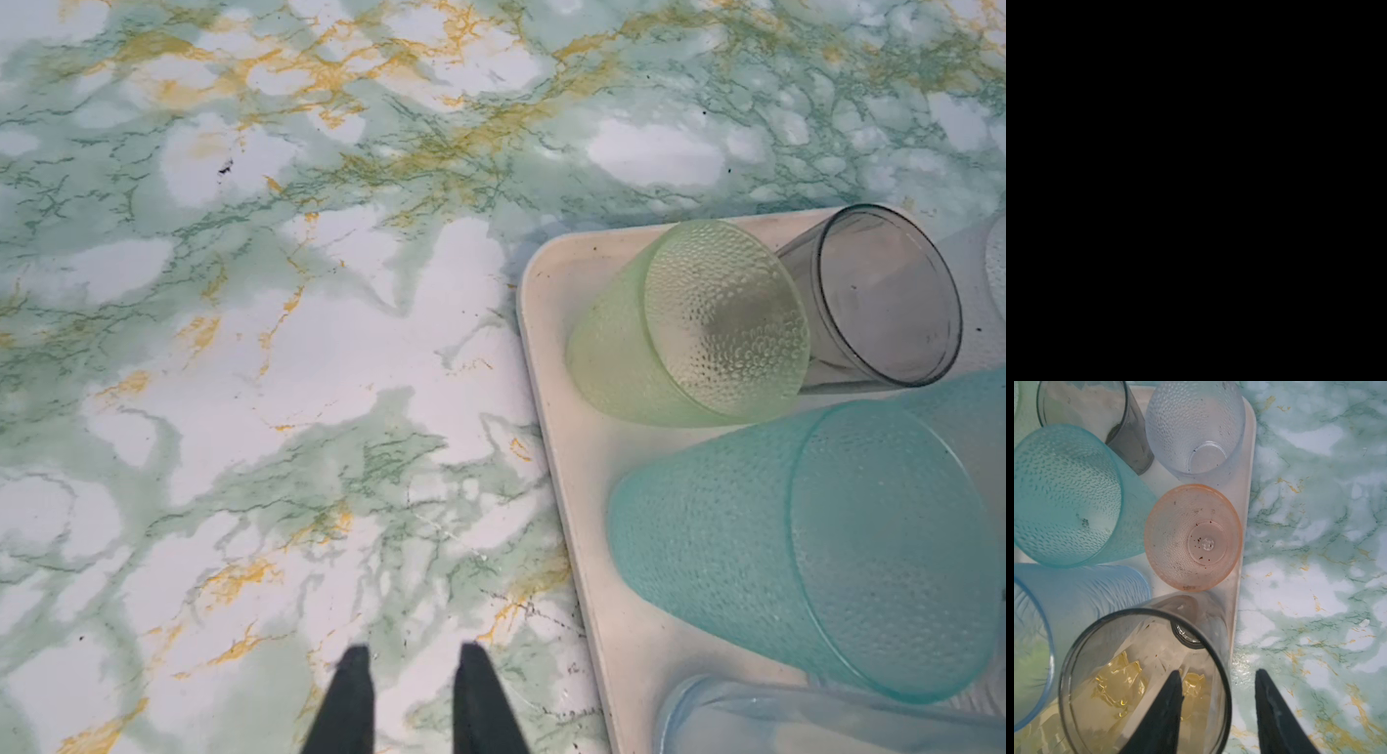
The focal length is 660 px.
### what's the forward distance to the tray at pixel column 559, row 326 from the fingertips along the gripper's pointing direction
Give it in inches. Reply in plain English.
In the pointing direction, the distance still to close between the jaws and the tray at pixel column 559, row 326 is 8.3 inches.

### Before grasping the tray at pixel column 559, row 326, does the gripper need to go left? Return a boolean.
False

